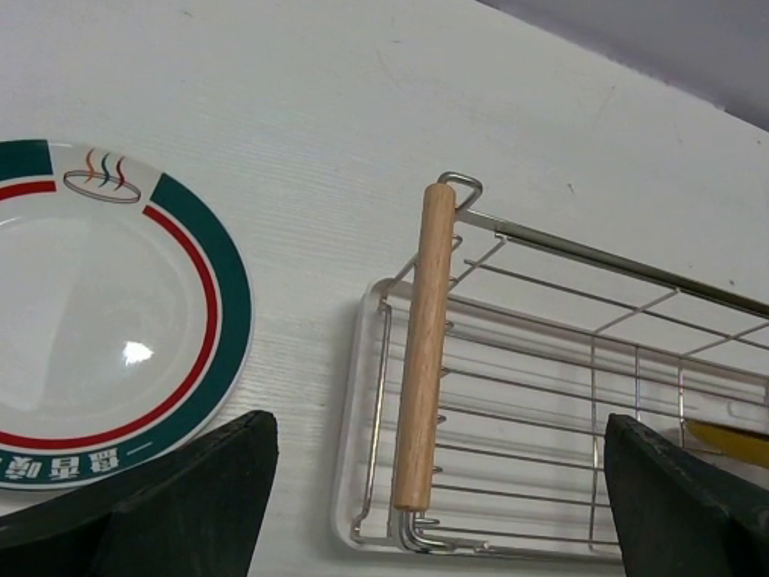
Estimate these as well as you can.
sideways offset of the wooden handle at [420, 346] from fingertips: left: 1.1 cm
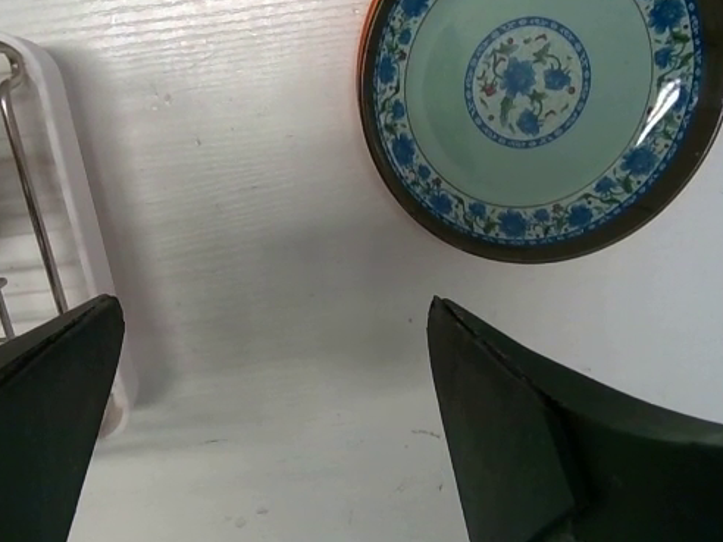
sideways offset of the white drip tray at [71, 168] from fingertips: left: 9.7 cm
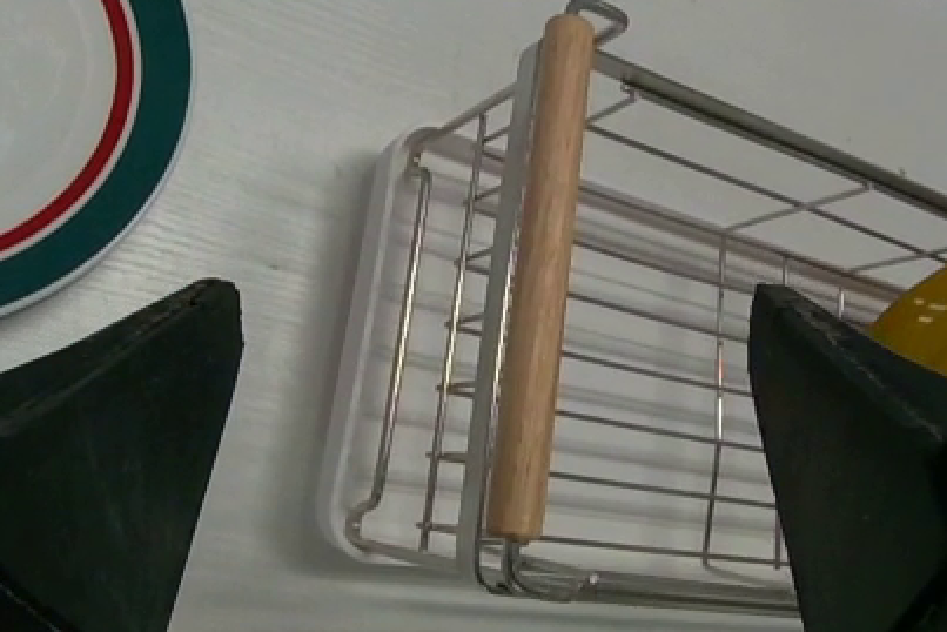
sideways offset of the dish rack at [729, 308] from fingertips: right: 11.7 cm
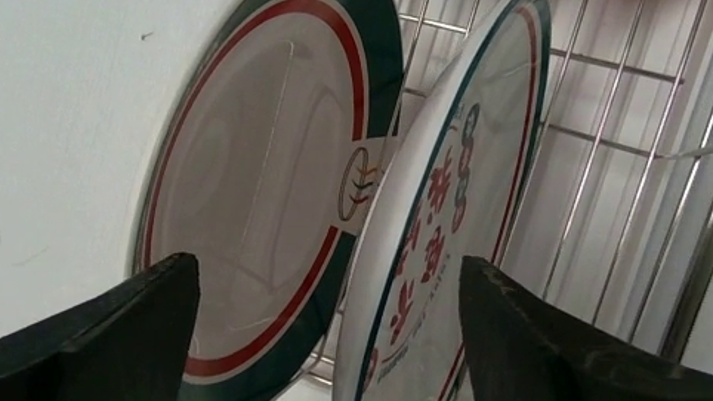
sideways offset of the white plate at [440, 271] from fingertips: right: 4.6 cm
